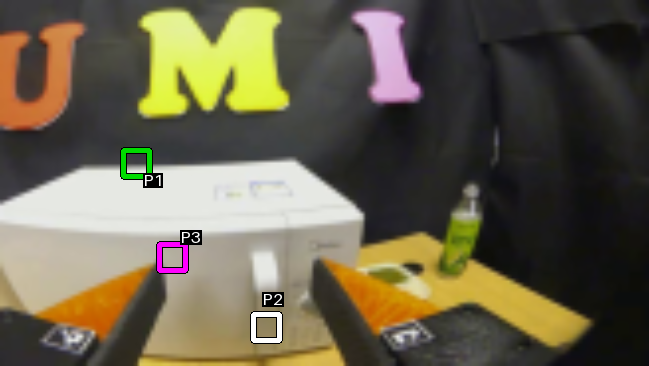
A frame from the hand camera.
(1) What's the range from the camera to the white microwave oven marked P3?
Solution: 8.5 inches
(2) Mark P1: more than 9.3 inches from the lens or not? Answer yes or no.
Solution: yes
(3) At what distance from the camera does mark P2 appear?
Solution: 10.5 inches
